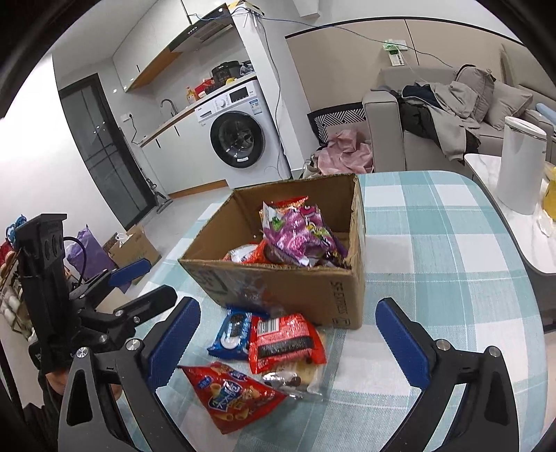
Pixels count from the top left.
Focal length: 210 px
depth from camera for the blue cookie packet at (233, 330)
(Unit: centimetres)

approximately 23.7 cm

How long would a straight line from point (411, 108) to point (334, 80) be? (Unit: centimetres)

approximately 160.9 cm

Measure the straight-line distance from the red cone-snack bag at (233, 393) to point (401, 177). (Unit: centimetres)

approximately 50.7 cm

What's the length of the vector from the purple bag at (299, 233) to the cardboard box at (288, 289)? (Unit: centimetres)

approximately 5.2 cm

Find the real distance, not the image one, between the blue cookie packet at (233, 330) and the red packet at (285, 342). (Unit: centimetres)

approximately 7.9 cm

